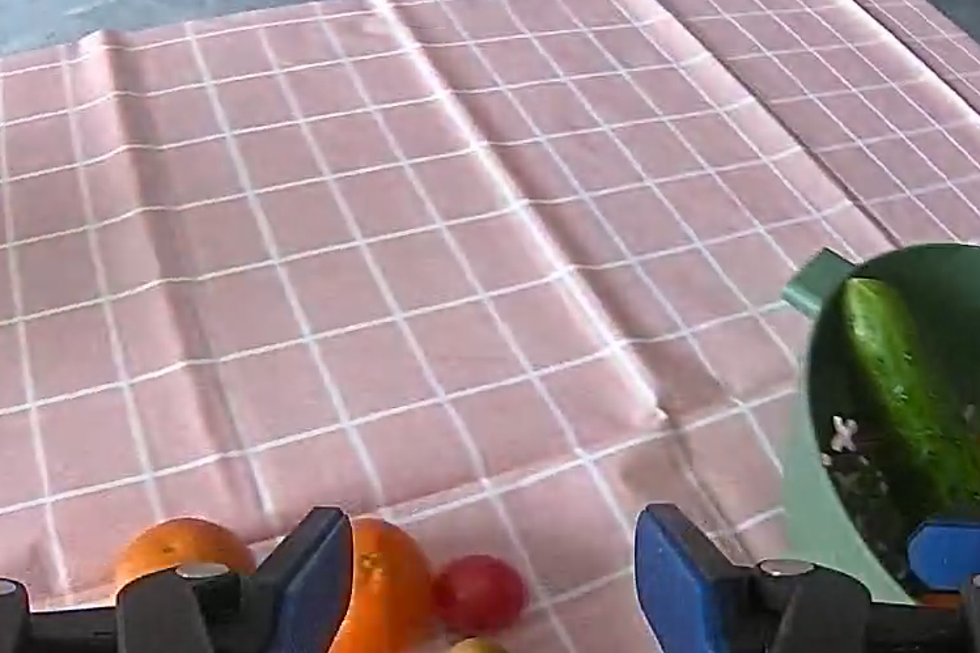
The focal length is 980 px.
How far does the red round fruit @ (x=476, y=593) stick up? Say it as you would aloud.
Two centimetres.
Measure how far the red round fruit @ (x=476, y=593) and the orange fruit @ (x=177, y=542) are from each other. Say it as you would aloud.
Ten centimetres.
